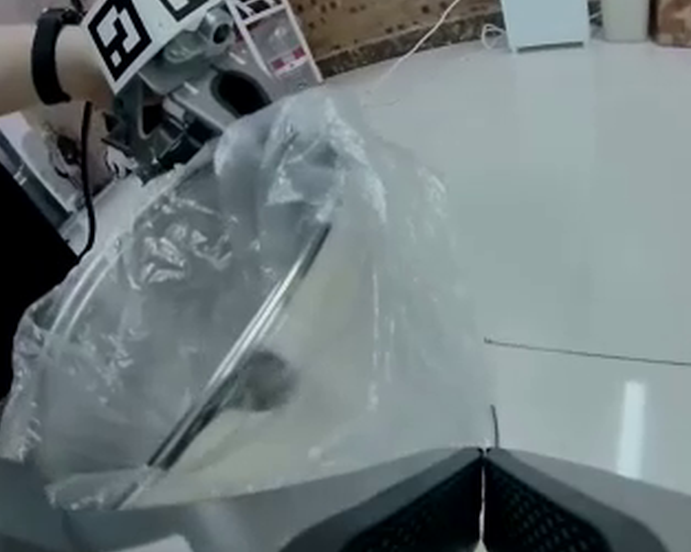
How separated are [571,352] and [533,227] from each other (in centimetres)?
22.1

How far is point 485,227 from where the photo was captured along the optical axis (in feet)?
1.632

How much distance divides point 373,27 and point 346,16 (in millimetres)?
171

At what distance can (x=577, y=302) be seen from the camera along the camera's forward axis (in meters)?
0.332

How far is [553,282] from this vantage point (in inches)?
14.47

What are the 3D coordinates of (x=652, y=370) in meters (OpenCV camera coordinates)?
(0.306, 0.102, 0.233)

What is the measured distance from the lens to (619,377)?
25.2cm

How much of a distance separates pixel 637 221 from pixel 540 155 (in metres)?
0.261

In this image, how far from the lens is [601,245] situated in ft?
1.174

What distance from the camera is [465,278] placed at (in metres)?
0.452

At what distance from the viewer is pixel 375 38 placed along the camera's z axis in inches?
67.08

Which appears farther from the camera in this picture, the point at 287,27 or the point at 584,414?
the point at 287,27

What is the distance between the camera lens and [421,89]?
110.0 centimetres

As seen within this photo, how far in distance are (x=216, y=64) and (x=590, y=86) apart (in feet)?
2.866

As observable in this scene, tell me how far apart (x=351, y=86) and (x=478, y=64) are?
691mm

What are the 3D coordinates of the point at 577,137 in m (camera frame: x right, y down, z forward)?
(0.443, -0.297, 0.528)

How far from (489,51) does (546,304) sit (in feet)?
4.255

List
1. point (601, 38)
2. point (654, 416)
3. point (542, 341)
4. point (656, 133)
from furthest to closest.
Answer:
point (601, 38) > point (656, 133) > point (542, 341) > point (654, 416)

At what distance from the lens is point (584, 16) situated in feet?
2.527

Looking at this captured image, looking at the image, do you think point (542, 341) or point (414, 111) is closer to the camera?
point (542, 341)

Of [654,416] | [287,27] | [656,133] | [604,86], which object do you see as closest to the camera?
[654,416]

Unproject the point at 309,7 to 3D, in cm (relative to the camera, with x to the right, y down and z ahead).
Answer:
(-33.4, -153.9, 175.0)
